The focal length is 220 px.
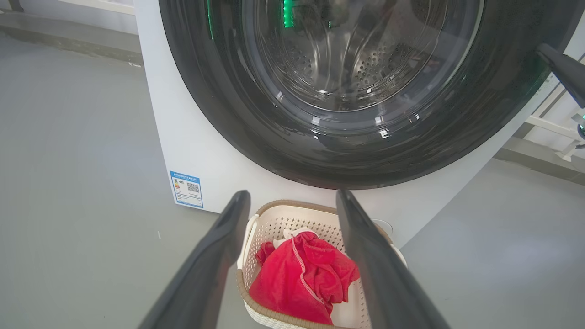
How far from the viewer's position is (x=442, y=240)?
72.1cm

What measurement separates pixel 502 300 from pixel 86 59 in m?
1.984

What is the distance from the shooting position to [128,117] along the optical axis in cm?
83.2

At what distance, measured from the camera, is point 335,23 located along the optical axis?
0.308m

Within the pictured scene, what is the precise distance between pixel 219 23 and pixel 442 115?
337mm

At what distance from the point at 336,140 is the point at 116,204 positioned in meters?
0.593

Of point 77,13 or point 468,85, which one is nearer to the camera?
point 468,85

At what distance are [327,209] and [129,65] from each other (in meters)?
1.288

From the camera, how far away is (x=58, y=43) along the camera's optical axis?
104.7 cm

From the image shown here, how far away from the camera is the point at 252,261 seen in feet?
1.520

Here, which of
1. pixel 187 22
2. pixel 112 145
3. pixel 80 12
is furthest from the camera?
pixel 80 12

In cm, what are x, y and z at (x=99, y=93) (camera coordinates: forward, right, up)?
(89.6, -83.1, 35.3)

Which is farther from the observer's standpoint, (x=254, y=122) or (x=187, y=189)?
(x=187, y=189)

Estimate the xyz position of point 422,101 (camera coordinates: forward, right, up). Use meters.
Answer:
(0.340, 0.198, 0.117)

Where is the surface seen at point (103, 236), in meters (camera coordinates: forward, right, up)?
(0.506, -0.453, -0.142)

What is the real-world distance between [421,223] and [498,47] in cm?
38.1

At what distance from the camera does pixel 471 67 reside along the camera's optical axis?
28.0 centimetres

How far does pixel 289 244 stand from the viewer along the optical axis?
44.9 centimetres

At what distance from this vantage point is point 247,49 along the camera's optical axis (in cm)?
31.7

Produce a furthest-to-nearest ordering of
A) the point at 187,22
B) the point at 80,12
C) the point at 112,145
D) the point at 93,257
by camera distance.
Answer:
1. the point at 80,12
2. the point at 112,145
3. the point at 93,257
4. the point at 187,22

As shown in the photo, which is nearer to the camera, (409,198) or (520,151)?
(409,198)

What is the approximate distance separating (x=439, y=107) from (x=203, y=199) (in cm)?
52.6

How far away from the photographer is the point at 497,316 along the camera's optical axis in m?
0.561
